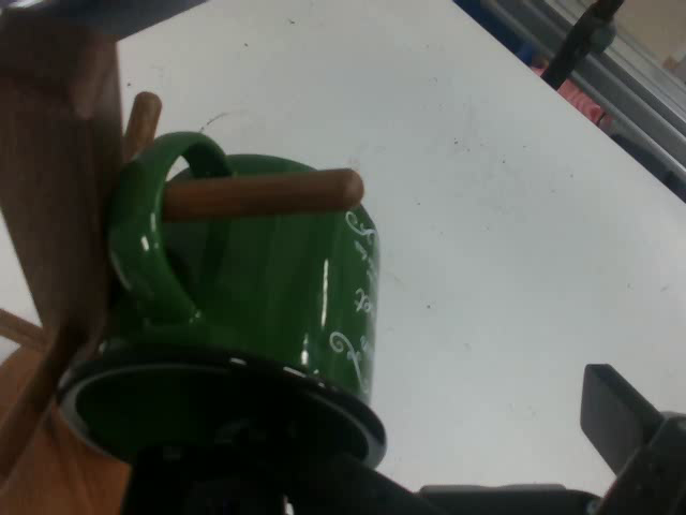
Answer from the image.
(1) Can you tell if the green mug seen at <269, 289> is more than 70 millimeters away from the camera?
Solution: yes
(2) Estimate the distance that separates the green mug seen at <269, 289> and pixel <548, 451>. Answer in mm.
Solution: That's roughly 359 millimeters.
(3) What's the camera depth reading for pixel <206, 314>? Answer in mm.
Solution: 160 millimeters from the camera.
(4) Estimate how far from the lens pixel <183, 315> is. Answer in mm.
Solution: Around 158 millimeters.
(5) I need to know: is pixel <533, 480> over 930 millimeters from the camera?
Solution: no
(6) Between pixel <116, 442> and pixel <585, 309>, which is further from where the shot was taken?
Solution: Pixel <585, 309>, it's more distant.
(7) Depth to pixel <548, 451>, please. Answer in mm.
Solution: It's 461 millimeters away.
